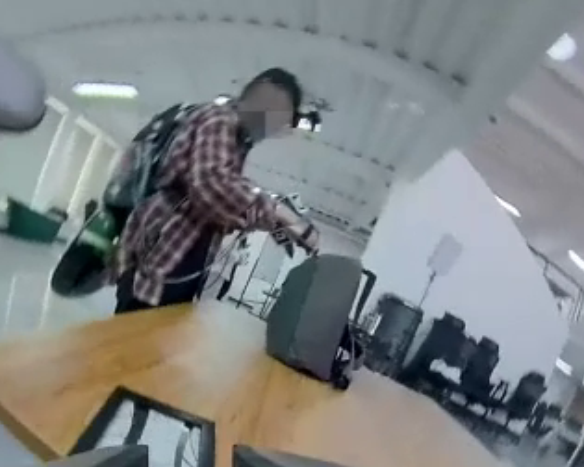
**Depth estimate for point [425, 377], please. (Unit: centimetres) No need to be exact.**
309 centimetres

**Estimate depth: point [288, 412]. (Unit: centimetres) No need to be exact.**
37 centimetres

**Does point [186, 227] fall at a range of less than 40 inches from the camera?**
Yep

